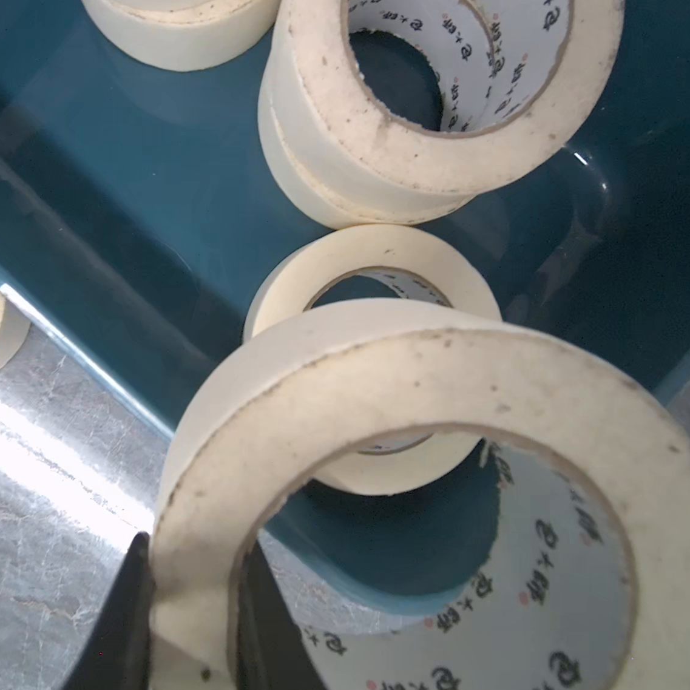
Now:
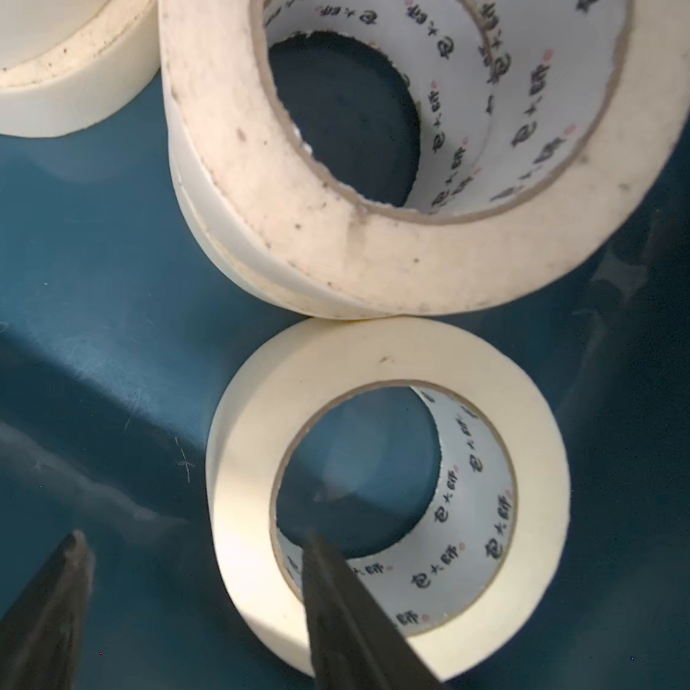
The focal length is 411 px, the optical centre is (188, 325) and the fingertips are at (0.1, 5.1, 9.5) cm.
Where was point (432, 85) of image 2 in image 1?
[455, 80]
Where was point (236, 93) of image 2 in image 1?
[325, 36]
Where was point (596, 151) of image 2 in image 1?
[537, 111]
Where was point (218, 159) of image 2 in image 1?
[309, 72]
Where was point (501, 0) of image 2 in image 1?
[503, 20]
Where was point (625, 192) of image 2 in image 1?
[552, 139]
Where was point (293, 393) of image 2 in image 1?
[321, 262]
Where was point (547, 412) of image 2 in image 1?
[497, 307]
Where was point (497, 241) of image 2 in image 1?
[467, 153]
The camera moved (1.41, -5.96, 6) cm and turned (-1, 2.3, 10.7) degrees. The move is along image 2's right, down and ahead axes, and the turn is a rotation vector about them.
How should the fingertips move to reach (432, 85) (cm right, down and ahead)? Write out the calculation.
Same point in image 1: (455, 80)
Lens distortion: small, but non-square pixels can throw off triangulation
Estimated depth ≈ 14.2 cm
Right of the camera ≈ 8.5 cm
Down from the camera ≈ -7.7 cm
Offset = (right, down, depth) − fingertips = (8.5, -7.7, 14.2) − (0.1, 5.1, 9.5) = (8.4, -12.8, 4.7) cm
Would the fingertips close on that exact spot? no
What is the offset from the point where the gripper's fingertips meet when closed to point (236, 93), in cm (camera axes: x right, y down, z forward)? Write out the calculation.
Same point in image 1: (325, 36)
Lens distortion: small, but non-square pixels can throw off triangulation
Estimated depth ≈ 8.3 cm
Right of the camera ≈ 1.0 cm
Down from the camera ≈ -4.4 cm
Offset = (right, down, depth) − fingertips = (1.0, -4.4, 8.3) − (0.1, 5.1, 9.5) = (0.9, -9.5, -1.2) cm
Would the fingertips close on that exact spot? no
